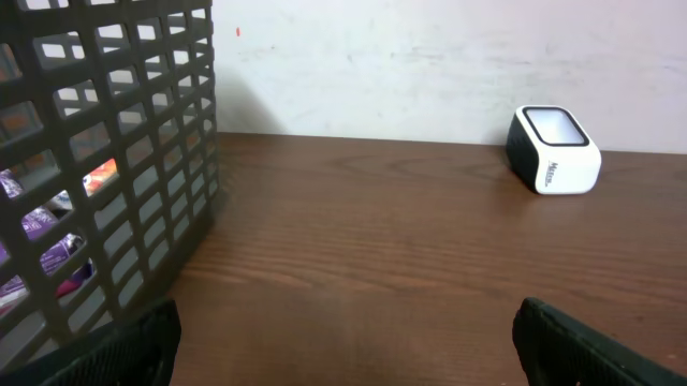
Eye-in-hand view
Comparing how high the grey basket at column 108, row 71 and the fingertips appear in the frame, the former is higher.
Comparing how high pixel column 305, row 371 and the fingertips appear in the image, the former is lower.
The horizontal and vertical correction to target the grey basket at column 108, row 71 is 12.8 cm left and 5.0 cm up.
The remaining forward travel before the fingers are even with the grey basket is 12.6 cm.
